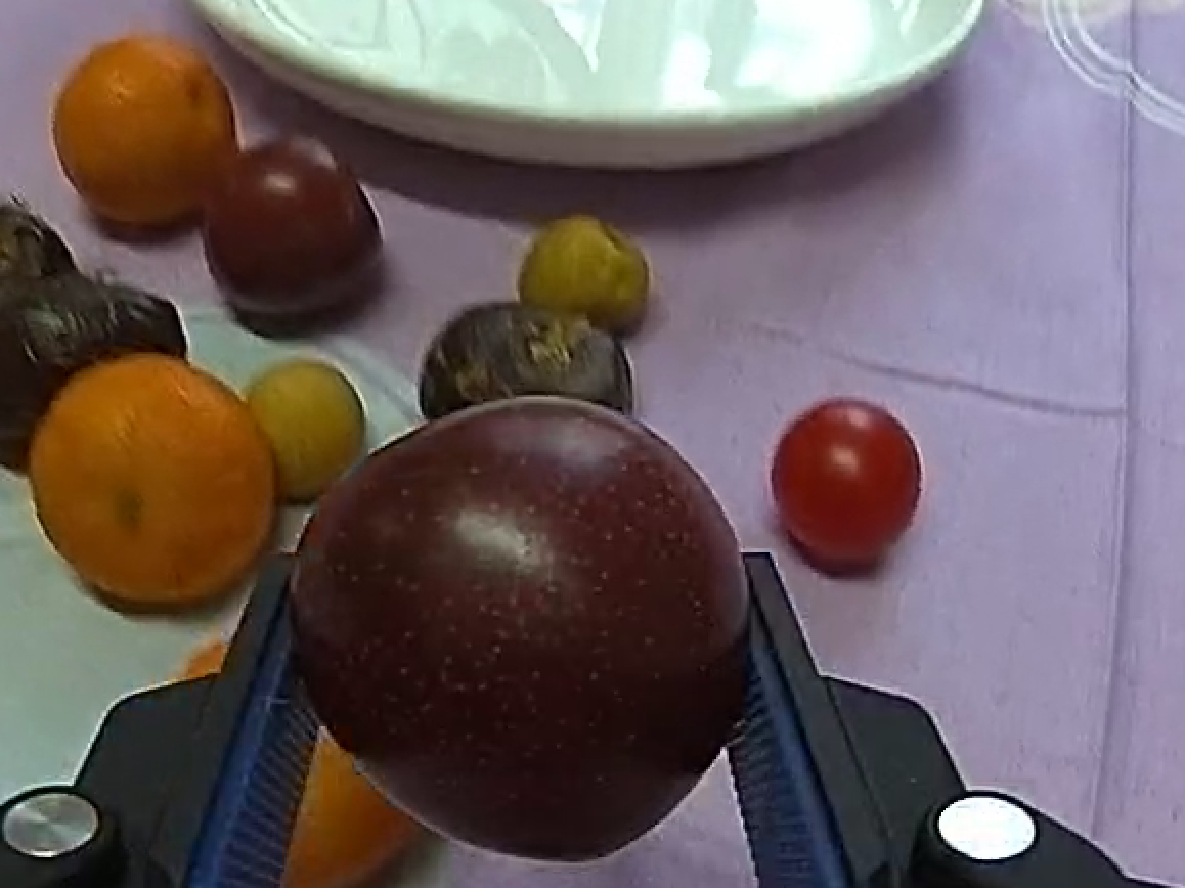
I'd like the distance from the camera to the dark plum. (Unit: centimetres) 9.5 centimeters
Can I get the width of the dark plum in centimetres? 3.9 centimeters
